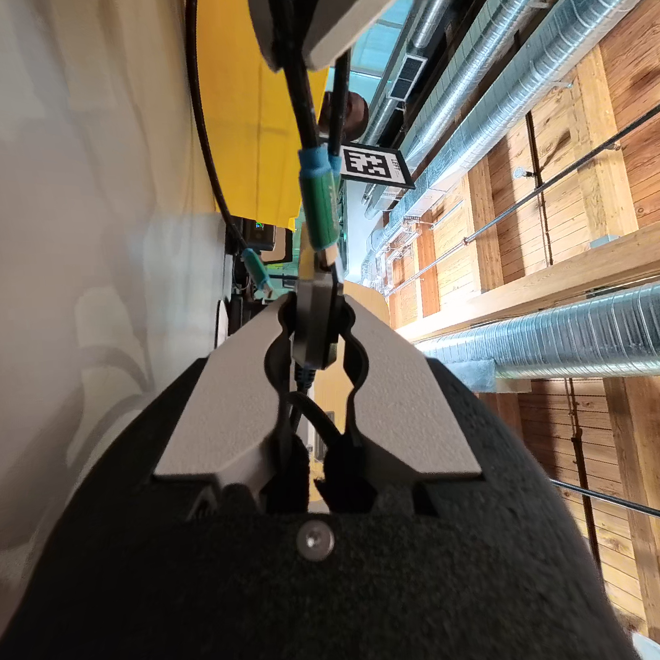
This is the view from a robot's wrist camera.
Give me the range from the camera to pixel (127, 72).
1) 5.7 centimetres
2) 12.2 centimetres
2
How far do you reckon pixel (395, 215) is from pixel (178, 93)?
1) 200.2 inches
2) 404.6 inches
1
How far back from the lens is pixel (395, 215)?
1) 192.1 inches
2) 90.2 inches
1
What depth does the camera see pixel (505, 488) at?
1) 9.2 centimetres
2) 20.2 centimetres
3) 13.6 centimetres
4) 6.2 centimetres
4
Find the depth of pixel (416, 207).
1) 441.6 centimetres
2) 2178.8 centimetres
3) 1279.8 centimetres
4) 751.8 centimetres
1
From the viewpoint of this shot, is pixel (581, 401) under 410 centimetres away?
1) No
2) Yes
2
